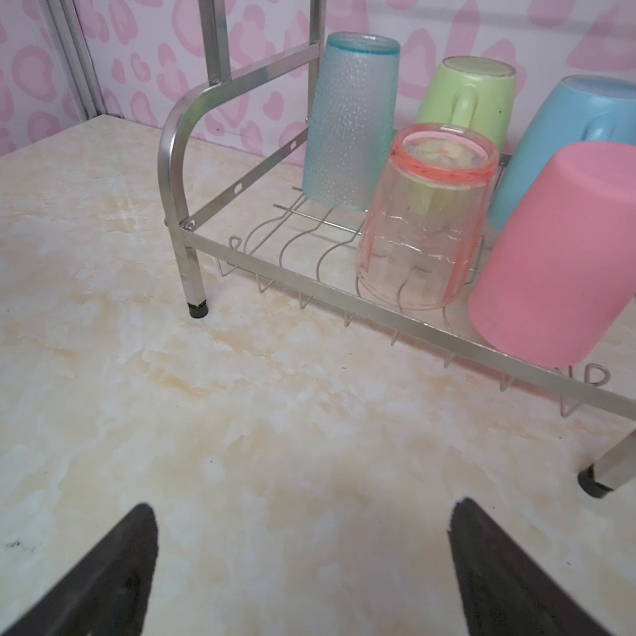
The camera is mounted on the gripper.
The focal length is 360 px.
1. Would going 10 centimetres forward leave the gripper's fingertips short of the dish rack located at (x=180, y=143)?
yes
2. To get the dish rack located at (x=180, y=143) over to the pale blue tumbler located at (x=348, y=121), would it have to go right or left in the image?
right
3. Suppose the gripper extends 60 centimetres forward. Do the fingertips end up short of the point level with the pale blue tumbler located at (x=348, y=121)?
no
